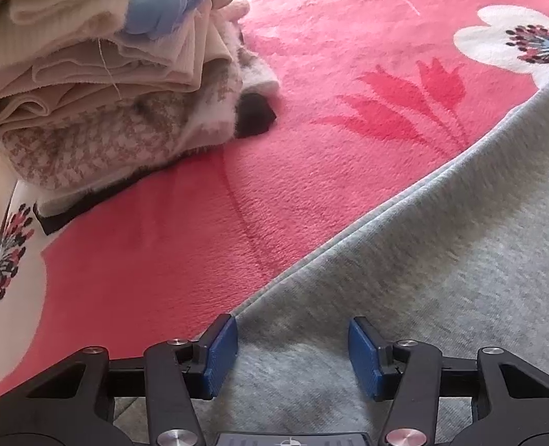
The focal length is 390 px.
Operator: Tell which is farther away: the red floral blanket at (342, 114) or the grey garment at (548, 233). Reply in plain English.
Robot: The red floral blanket is the farther one.
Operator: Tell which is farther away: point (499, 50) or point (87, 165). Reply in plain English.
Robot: Point (499, 50) is the farther one.
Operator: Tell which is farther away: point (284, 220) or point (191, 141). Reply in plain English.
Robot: Point (191, 141) is the farther one.
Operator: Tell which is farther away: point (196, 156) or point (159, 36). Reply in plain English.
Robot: Point (196, 156) is the farther one.
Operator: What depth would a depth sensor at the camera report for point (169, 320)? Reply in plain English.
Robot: Close to 18.5 centimeters.
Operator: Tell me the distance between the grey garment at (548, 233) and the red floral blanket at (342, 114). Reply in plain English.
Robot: Roughly 16.3 centimeters.
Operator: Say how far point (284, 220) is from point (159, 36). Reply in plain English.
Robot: roughly 12.3 centimeters
